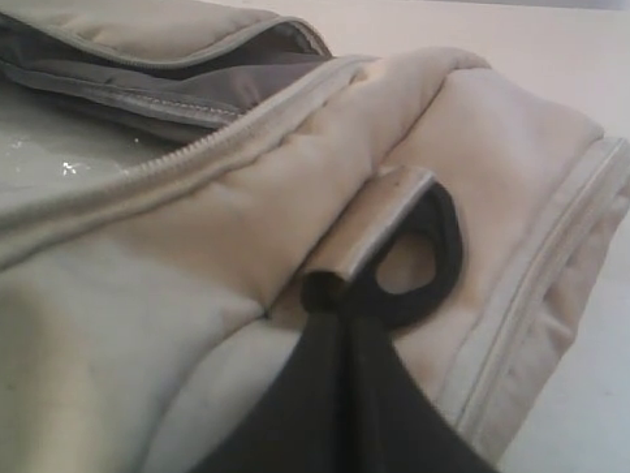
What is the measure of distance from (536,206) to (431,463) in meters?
0.107

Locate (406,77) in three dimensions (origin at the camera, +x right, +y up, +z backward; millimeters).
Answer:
(26, 45, -180)

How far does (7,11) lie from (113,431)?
287 mm

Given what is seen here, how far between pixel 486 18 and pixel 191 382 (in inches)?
23.33

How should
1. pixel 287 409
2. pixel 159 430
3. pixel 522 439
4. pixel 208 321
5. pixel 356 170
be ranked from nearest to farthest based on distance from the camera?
pixel 287 409
pixel 159 430
pixel 208 321
pixel 356 170
pixel 522 439

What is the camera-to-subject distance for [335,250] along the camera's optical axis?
0.149m

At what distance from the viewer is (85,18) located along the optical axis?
327mm

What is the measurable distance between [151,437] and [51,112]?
10.62 inches

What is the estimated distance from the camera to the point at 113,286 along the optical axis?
0.399ft

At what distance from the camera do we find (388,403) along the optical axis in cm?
8.7

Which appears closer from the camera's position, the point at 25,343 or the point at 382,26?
the point at 25,343

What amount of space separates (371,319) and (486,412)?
4.3cm

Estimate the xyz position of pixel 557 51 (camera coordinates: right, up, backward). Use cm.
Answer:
(21.9, 16.7, -56.4)

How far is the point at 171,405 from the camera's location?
0.113 m

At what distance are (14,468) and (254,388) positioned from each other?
0.129 feet

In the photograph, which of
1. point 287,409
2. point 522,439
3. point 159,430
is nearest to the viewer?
point 287,409

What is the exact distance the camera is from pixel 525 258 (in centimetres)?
15.8

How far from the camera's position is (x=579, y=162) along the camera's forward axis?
0.177 metres

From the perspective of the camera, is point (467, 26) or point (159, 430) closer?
point (159, 430)

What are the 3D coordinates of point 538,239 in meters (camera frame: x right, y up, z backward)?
(0.057, -0.001, -0.162)

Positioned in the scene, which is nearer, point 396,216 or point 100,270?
point 100,270

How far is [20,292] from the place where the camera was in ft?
0.377

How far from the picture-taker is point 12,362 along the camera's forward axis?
11.0 centimetres
